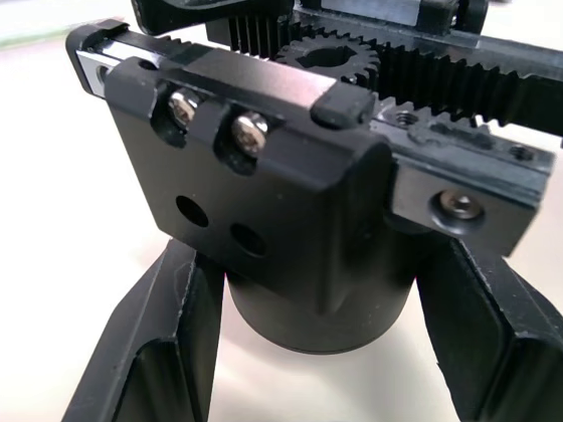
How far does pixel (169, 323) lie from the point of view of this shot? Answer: 6.1 cm
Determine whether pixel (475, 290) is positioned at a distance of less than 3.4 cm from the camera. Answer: no
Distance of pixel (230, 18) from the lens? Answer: 7.3 cm
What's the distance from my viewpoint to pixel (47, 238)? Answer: 14.2 cm
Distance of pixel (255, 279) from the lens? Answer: 6.7 cm
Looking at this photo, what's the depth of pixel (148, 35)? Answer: 6.7 cm
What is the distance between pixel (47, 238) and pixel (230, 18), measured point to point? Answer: 11.1 cm
